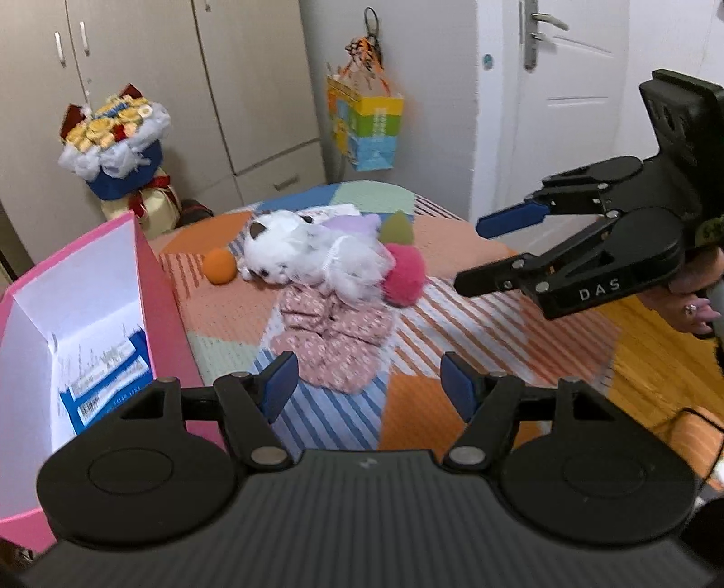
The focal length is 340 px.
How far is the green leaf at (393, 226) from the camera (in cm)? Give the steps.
Real size ≈ 3.5 cm
Edges: (381, 226), (412, 228)
Size in the image = √((412 - 381)² + (228 - 226)²) = 31 px
Depth = focal length × real size / size in the image = 340 × 3.5 / 31 = 38.4 cm
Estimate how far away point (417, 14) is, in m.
0.567
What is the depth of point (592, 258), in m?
0.131
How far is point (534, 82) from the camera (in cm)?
63.9
